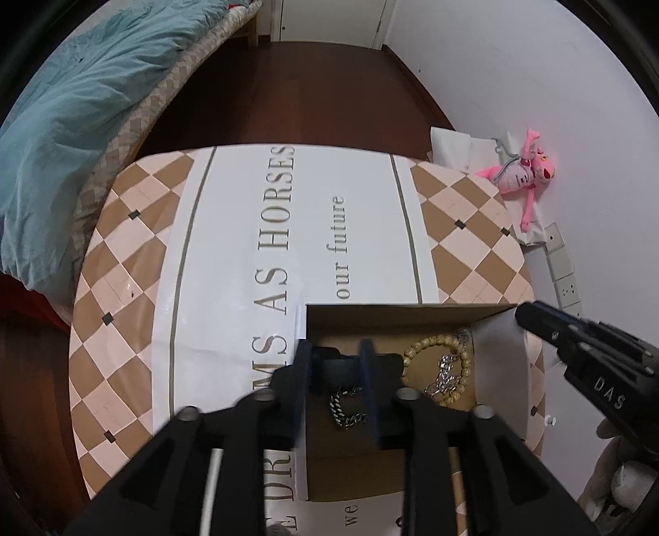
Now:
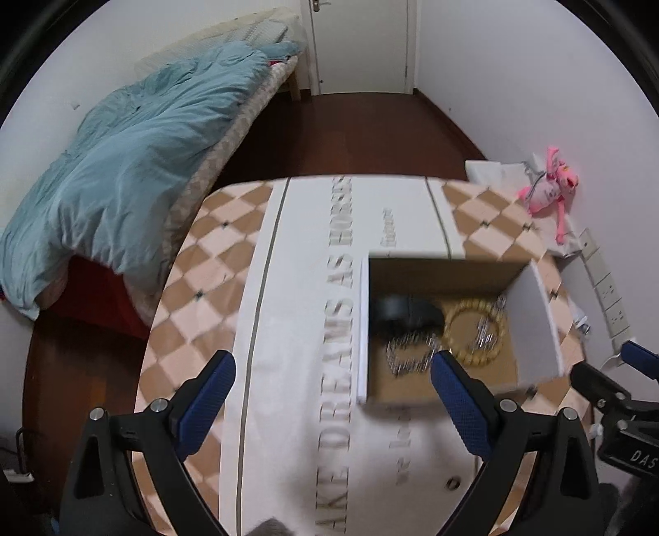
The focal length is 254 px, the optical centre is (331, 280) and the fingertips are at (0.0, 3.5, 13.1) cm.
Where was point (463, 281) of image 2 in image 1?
[431, 317]
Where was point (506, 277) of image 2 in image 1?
[480, 315]
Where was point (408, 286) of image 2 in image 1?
[358, 323]
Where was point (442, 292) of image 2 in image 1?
[402, 326]
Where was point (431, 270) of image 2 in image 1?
[388, 312]
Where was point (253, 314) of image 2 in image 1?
[168, 347]
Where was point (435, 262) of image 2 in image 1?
[391, 307]
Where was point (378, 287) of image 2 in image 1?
[319, 327]
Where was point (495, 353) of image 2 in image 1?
[458, 396]
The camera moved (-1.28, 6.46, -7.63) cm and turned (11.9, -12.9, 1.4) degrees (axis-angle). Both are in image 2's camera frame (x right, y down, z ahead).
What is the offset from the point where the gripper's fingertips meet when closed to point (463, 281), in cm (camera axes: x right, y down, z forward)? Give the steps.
Match in image 1: (431, 317)
Lens distortion: large, but it mostly cancels out here
Corrected for the turn = (431, 317) rotated by (-11.9, 12.9, -1.4) degrees = (515, 379)
Shift in y = 379 − 281 = 98 px
Pixels from centre = 379 − 280 = 99 px
Depth = (focal length × move down − pixels from centre × move ahead) / shift = (254 × 6.46 − 99 × (-7.63)) / 98 = (1640.84 − (-755.37)) / 98 = 2396.21 / 98 = 24.5 cm
Right of the camera ≈ 14.1 cm
Down from the camera ≈ 0.2 cm
From the fingertips = (right, down, depth) − fingertips = (14.1, 0.2, 24.5) − (0.0, 3.5, 13.1) = (14.1, -3.3, 11.4) cm
Would the fingertips close on that exact spot? no
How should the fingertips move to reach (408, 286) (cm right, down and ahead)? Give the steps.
Match in image 1: (358, 323)
Lens distortion: small
Corrected for the turn = (358, 323) rotated by (-11.9, 12.9, -1.4) degrees = (424, 383)
Shift in y = 383 − 286 = 97 px
Pixels from centre = 383 − 280 = 103 px
Depth = (focal length × move down − pixels from centre × move ahead) / shift = (254 × 6.46 − 103 × (-7.63)) / 97 = (1640.84 − (-785.89)) / 97 = 2426.73 / 97 = 25.0 cm
Right of the camera ≈ 7.9 cm
Down from the camera ≈ 0.7 cm
From the fingertips = (right, down, depth) − fingertips = (7.9, 0.7, 25.0) − (0.0, 3.5, 13.1) = (7.9, -2.8, 11.9) cm
Would the fingertips close on that exact spot? no
